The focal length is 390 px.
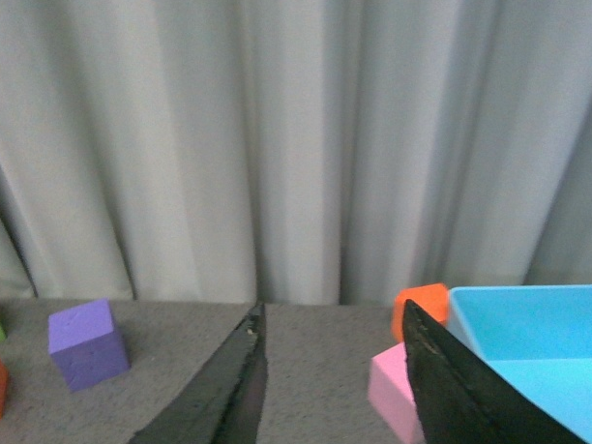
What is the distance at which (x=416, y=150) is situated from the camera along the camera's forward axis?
16.58 inches

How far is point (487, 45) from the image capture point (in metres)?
0.409

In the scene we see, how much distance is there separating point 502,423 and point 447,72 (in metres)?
0.375

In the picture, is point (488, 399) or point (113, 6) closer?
point (488, 399)

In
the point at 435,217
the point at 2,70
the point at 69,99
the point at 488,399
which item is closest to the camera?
the point at 488,399

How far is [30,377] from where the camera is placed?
415mm

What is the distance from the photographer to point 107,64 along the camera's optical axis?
1.281 ft

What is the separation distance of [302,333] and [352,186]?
0.621 ft

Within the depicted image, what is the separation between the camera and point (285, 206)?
1.523 feet

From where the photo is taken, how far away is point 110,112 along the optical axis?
0.418 meters

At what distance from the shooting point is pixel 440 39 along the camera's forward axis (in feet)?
1.178

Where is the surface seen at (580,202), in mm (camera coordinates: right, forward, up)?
(358, 480, 24)

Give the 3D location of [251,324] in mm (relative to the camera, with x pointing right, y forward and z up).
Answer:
(-10, 88, -23)

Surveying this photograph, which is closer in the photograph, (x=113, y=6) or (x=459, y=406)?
(x=459, y=406)

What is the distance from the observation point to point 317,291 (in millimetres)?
506

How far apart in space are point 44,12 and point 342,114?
29.8 cm

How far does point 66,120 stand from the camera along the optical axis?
39.2 cm

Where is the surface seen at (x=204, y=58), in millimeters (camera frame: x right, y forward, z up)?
(-89, 372, 159)

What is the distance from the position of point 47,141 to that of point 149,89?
120 millimetres

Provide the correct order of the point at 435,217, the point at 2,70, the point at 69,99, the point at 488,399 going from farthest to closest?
1. the point at 435,217
2. the point at 69,99
3. the point at 2,70
4. the point at 488,399

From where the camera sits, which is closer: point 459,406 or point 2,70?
point 459,406

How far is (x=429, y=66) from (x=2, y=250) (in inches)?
21.70

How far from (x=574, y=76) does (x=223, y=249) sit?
409 mm
